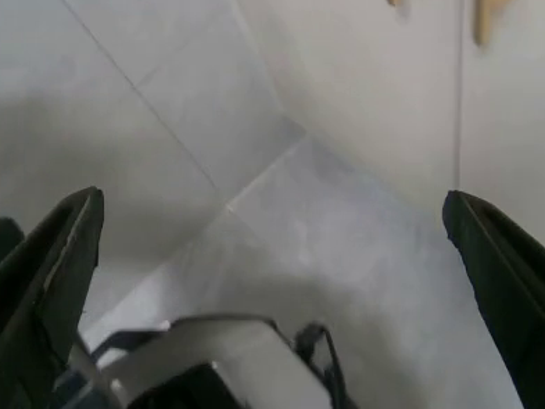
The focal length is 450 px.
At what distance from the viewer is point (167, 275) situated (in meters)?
1.030

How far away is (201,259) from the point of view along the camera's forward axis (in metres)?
1.006

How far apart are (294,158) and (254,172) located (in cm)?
9.4

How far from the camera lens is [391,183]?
0.787 m

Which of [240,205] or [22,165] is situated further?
[240,205]

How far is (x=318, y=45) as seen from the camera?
60.6 centimetres

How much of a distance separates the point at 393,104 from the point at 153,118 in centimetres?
41.0

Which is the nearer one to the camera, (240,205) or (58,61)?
(58,61)

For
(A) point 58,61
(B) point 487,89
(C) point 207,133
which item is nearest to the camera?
(B) point 487,89

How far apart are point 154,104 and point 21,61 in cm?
21.6

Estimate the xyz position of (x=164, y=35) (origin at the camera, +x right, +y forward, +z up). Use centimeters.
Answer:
(-16.8, 69.9, 26.1)

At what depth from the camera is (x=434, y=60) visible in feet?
1.451

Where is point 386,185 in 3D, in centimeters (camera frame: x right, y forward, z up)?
(19.8, 81.4, 3.3)

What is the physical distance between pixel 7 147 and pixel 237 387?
0.542 meters

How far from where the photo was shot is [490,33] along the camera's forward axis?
1.201 ft

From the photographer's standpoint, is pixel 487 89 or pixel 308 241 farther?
pixel 308 241

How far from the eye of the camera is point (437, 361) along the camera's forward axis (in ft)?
2.411

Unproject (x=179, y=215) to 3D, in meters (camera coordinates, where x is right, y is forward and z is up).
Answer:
(-0.198, 0.956, -0.024)

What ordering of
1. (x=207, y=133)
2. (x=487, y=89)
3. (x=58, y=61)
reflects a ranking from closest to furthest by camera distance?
(x=487, y=89) → (x=58, y=61) → (x=207, y=133)

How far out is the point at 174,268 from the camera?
102.9 cm

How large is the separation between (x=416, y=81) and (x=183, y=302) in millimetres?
692

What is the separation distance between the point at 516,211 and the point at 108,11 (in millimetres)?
586

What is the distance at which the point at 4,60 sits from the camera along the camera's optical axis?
58.5 centimetres
